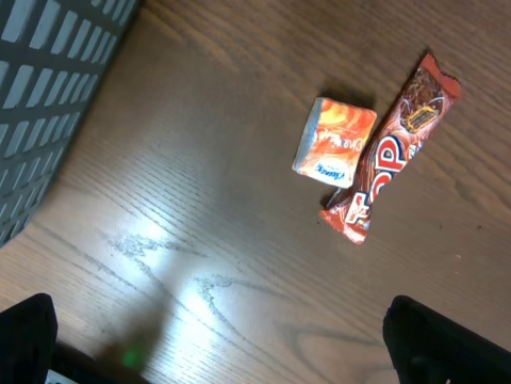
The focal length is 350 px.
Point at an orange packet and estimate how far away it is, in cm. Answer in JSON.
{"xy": [339, 124], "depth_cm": 30.9}
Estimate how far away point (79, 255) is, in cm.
39.1
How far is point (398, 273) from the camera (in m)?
0.368
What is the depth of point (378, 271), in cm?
37.0
